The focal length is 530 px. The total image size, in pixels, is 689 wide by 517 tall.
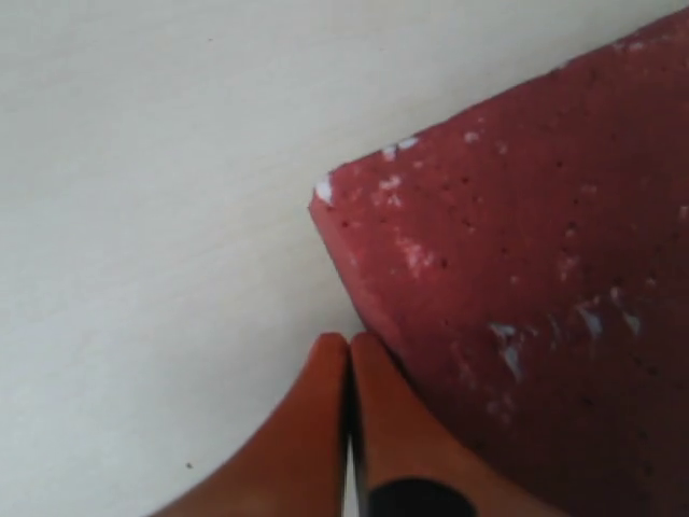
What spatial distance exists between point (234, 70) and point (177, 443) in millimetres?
106

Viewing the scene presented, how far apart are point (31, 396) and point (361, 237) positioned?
0.342 feet

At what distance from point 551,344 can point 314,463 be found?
6.0cm

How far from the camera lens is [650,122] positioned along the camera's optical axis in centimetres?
11.6

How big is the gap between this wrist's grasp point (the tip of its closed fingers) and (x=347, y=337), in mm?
32

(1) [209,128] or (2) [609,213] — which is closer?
(2) [609,213]

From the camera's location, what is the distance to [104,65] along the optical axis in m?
0.152

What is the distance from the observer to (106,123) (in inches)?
5.95

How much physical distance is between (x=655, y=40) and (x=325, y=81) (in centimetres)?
8.3

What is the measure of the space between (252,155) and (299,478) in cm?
10.5

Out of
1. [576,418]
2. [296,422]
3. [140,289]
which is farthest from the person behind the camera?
[140,289]

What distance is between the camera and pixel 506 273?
0.358ft

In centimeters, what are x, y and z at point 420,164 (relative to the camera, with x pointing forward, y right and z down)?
(11.4, 1.7, -1.5)

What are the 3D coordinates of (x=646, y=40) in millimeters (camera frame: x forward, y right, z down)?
(121, 68, -44)

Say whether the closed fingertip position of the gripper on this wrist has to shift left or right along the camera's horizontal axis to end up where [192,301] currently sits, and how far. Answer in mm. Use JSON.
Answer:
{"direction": "left", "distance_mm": 44}

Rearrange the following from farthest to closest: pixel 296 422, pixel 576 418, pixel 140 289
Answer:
1. pixel 140 289
2. pixel 576 418
3. pixel 296 422

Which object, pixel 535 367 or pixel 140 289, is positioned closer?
pixel 535 367

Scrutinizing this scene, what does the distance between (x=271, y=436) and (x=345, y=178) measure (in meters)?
0.057

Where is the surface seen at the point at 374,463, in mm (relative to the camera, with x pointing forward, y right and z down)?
(69, 4, 30)

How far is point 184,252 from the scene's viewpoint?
0.494ft

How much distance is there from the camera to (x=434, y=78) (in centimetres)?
15.8

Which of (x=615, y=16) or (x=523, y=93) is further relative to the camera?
(x=615, y=16)

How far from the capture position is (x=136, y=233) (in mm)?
150

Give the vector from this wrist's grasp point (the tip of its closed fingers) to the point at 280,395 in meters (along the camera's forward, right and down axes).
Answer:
(0.030, -0.019, 0.014)

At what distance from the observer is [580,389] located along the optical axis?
0.106 m

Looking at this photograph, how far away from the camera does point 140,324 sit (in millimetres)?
149

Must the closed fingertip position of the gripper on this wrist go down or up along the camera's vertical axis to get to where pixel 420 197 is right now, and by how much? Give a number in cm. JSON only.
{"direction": "up", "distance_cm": 4.0}
